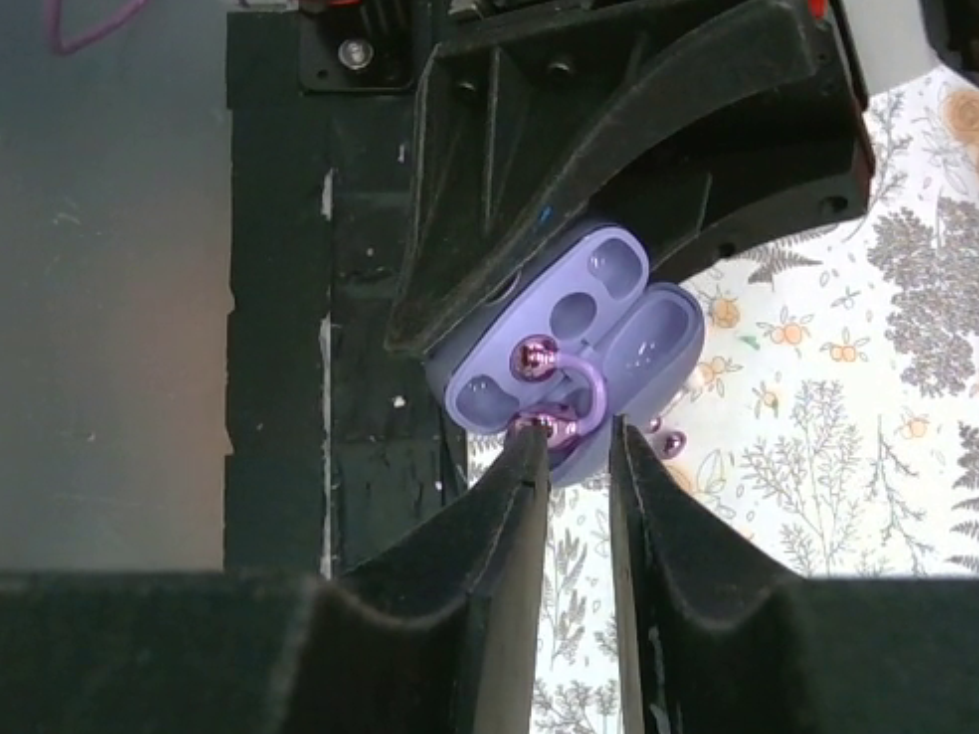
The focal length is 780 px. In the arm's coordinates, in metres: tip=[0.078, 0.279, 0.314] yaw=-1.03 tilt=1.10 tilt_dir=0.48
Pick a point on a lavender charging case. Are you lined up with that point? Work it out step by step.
Lavender charging case: at (582, 291)
Going straight down, the gripper lands at: (563, 454)
Error right in the picture ≈ 0.004 m
Error up in the picture ≈ 0.038 m
Picture right, in the arm's axes = (cos(yaw), sin(yaw)) = (cos(-1.03), sin(-1.03)) = (0.515, -0.857)
Picture up, in the arm's axes = (-sin(yaw), cos(yaw)) = (0.857, 0.515)
Move = error right × picture right + error up × picture up = 0.004 × (0.515, -0.857) + 0.038 × (0.857, 0.515) = (0.035, 0.016) m
New position = tip + move = (0.078, 0.279) + (0.035, 0.016) = (0.113, 0.295) m
Distance to move = √(0.035² + 0.016²) = 0.038 m
Lined up (within 0.02 m)? 0.038 ≥ 0.02, so no
